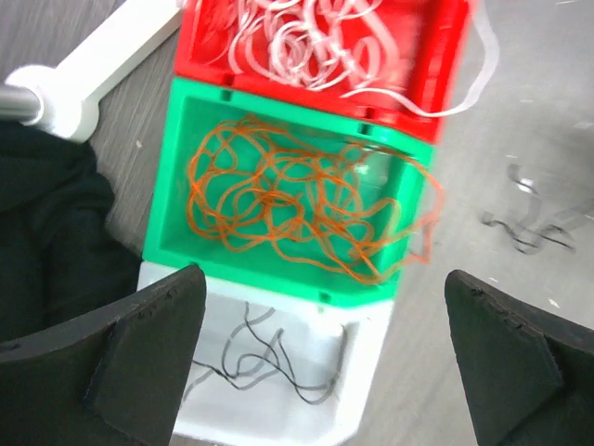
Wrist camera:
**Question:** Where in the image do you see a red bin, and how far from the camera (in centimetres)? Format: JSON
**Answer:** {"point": [439, 65], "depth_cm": 26.6}

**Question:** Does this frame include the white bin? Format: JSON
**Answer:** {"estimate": true}

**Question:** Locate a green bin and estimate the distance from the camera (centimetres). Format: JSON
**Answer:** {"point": [164, 177], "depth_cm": 26.3}

